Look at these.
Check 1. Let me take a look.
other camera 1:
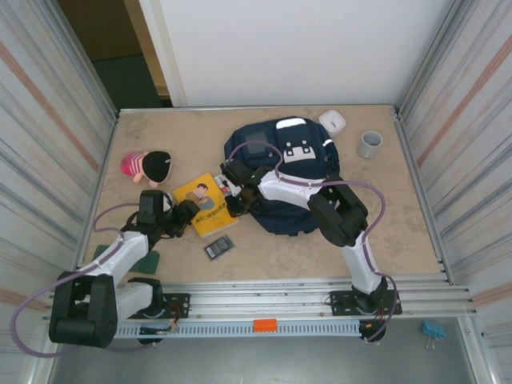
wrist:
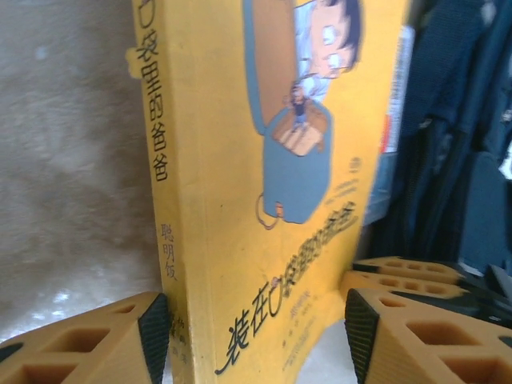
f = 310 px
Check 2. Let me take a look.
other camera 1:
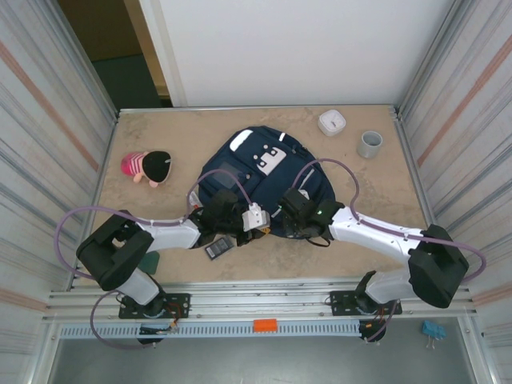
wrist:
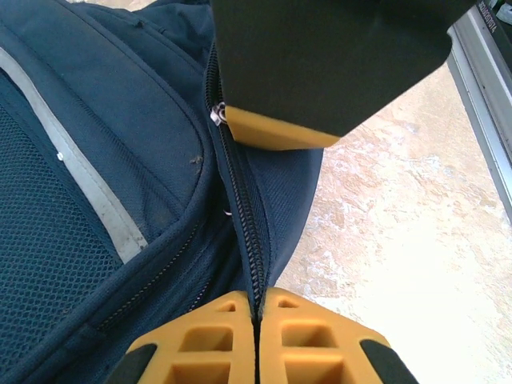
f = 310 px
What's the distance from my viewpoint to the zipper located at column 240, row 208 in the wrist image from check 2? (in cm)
~9 cm
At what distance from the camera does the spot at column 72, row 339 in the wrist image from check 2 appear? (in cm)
~9 cm
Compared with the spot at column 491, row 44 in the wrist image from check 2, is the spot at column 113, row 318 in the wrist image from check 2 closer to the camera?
yes
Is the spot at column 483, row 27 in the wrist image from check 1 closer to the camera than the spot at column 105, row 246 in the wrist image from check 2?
no
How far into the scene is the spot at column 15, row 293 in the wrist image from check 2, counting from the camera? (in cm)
~9 cm
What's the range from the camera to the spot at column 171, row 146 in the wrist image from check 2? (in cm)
~11 cm
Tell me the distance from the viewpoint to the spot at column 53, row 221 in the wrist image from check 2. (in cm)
~11 cm
